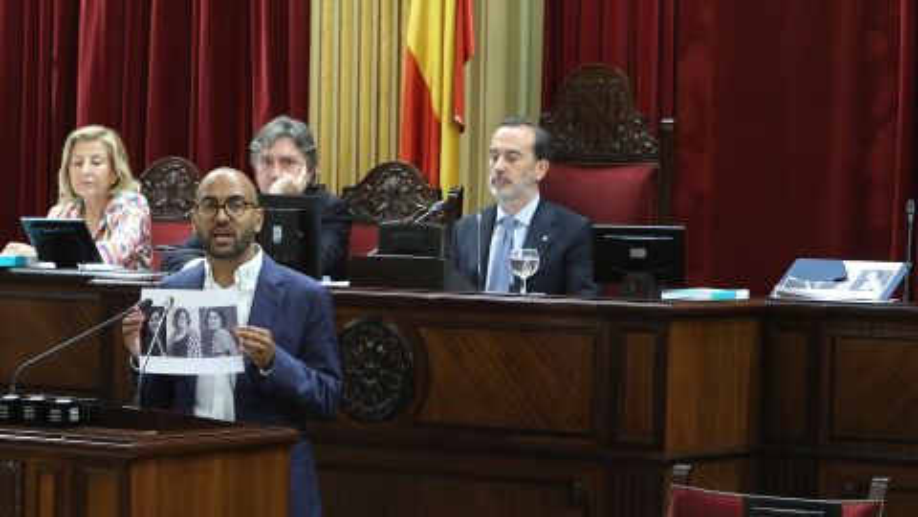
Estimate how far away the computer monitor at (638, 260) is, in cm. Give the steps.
Edges: (592, 260), (684, 260)
Actual size across the line of sight ~ 28.4 cm
Size in pixels = 684 - 592 = 92 px
Focal length ~ 2630 px
Depth = focal length * actual size / size in pixels = 2630 * 28.4 / 92 = 811.9 cm
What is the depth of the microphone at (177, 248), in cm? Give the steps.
Edges: (155, 249), (205, 251)
Actual size across the line of sight ~ 17.4 cm
Size in pixels = sqrt((205 - 155)**2 + (251 - 249)**2) = 50 px
Depth = focal length * actual size / size in pixels = 2630 * 17.4 / 50 = 915.2 cm
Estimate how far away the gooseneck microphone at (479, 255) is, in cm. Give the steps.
Edges: (479, 210), (481, 290)
Actual size across the line of sight ~ 28.7 cm
Size in pixels = sqrt((481 - 479)**2 + (290 - 210)**2) = 80 px
Depth = focal length * actual size / size in pixels = 2630 * 28.7 / 80 = 943.5 cm
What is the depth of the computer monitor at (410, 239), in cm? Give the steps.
Edges: (377, 237), (445, 241)
Actual size across the line of sight ~ 22.2 cm
Size in pixels = sqrt((445 - 377)**2 + (241 - 237)**2) = 68 px
Depth = focal length * actual size / size in pixels = 2630 * 22.2 / 68 = 858.6 cm
